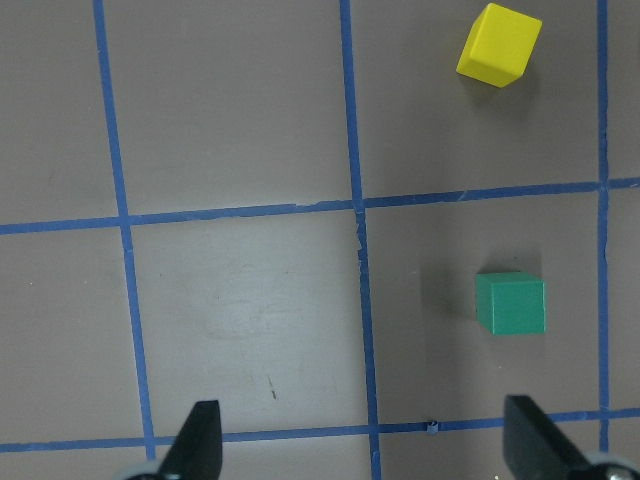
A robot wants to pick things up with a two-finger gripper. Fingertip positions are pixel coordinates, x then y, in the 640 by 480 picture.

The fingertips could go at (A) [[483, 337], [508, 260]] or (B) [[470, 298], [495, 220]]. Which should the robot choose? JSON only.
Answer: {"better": "A", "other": "slips"}

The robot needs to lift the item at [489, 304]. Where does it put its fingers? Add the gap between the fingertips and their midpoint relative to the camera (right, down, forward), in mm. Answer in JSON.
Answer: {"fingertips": [[461, 302], [552, 295]], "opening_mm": 86, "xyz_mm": [172, 58, 449]}

